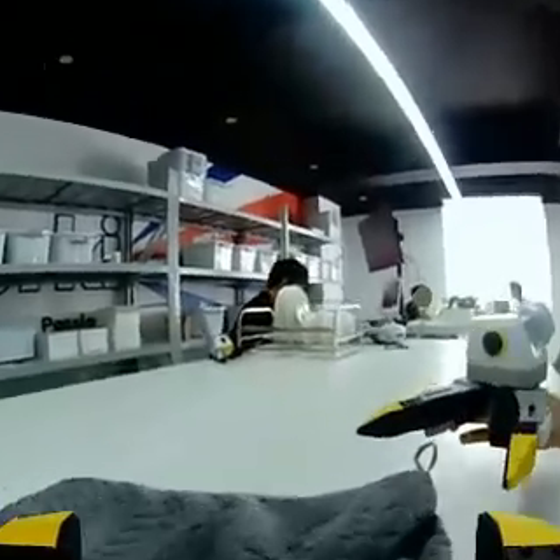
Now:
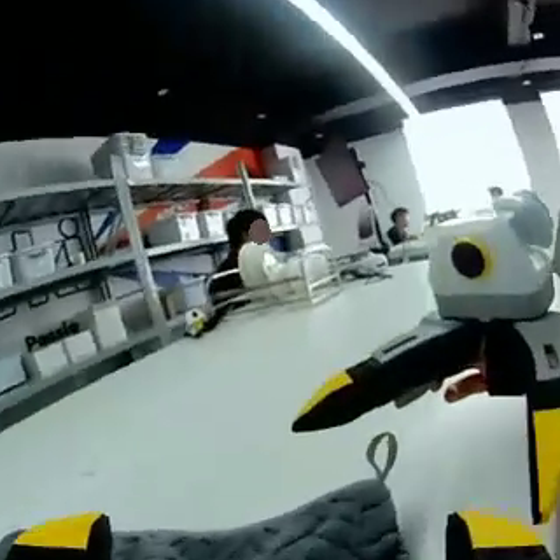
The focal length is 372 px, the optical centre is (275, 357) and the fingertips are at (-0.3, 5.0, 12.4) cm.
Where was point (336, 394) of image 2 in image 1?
[389, 415]
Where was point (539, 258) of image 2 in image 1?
[539, 349]
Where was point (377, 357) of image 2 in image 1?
[420, 397]
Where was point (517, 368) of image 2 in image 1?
[509, 424]
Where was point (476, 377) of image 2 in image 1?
[483, 430]
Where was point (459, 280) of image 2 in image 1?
[484, 356]
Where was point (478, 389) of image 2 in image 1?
[483, 439]
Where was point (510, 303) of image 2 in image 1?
[513, 376]
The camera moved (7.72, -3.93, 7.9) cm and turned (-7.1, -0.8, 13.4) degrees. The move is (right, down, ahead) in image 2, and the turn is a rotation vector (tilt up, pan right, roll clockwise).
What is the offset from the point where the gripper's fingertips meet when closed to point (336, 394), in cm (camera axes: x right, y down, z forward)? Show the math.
Same point in image 1: (389, 415)
Lens distortion: too large to triangulate
Depth by eye ≈ 22.5 cm
Right of the camera = (x - centre x) · depth / focal length = (336 - 275) · 22.5 / 372 = 3.7 cm
Down from the camera = (y - centre y) · depth / focal length = (394 - 357) · 22.5 / 372 = 2.2 cm
Offset = (right, down, depth) - fingertips = (3.7, 2.2, 22.5) - (-0.3, 5.0, 12.4) = (4.0, -2.8, 10.1) cm
Between the fingers? no
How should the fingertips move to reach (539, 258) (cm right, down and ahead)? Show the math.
Same point in image 1: (539, 349)
Lens distortion: too large to triangulate
Depth by eye ≈ 16.8 cm
Right of the camera ≈ 15.2 cm
Down from the camera ≈ -5.7 cm
Offset = (right, down, depth) - fingertips = (15.2, -5.7, 16.8) - (-0.3, 5.0, 12.4) = (15.5, -10.7, 4.4) cm
Between the fingers? no
